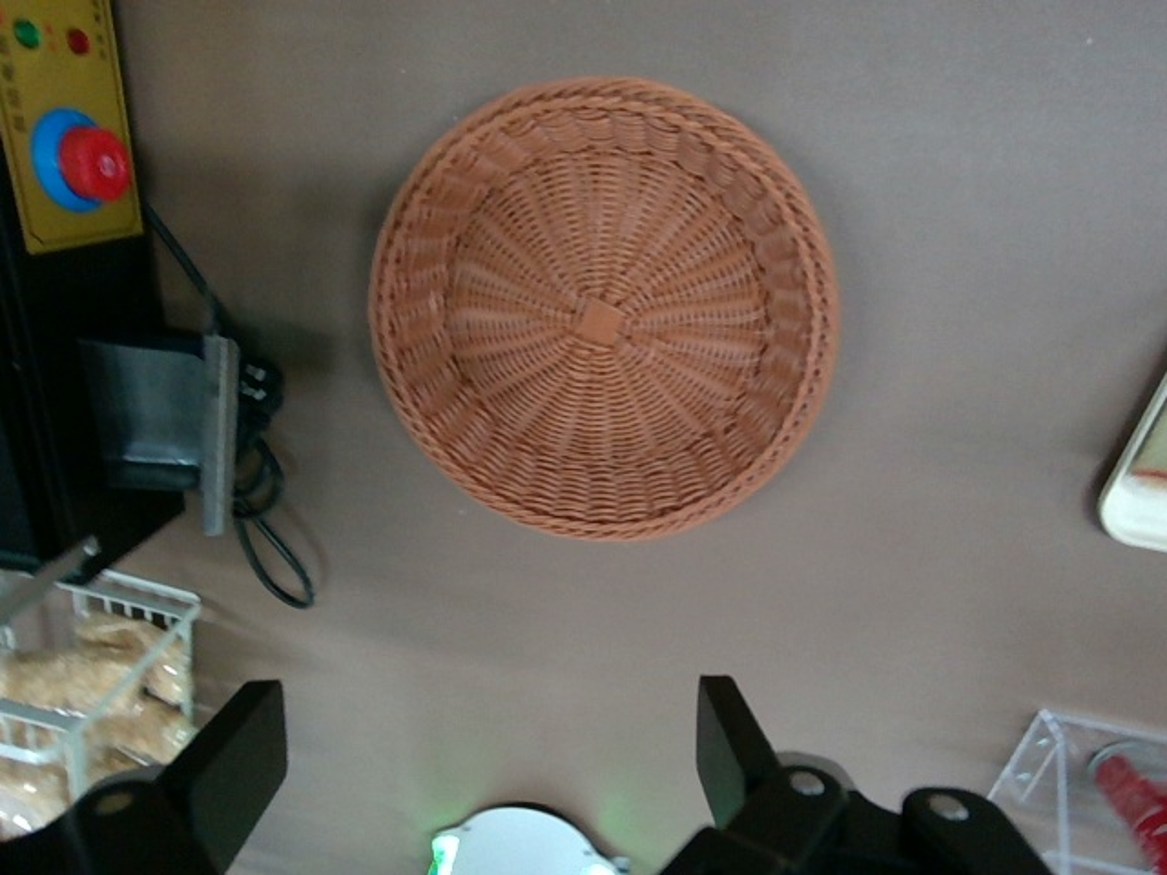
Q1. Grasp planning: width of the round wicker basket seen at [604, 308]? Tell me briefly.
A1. About 11.4 in, judging by the image.

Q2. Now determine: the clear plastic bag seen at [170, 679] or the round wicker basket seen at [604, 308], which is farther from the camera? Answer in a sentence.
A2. The farther one is the clear plastic bag.

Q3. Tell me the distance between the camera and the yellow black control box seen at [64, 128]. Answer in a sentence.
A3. That's 16.4 in.

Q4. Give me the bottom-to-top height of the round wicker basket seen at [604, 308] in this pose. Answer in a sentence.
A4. I'd say 2.3 in.

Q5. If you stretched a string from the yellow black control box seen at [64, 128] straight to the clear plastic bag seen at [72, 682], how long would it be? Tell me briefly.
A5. ~17.7 in

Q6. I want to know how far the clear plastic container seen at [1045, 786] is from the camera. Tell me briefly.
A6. Around 24.1 in.

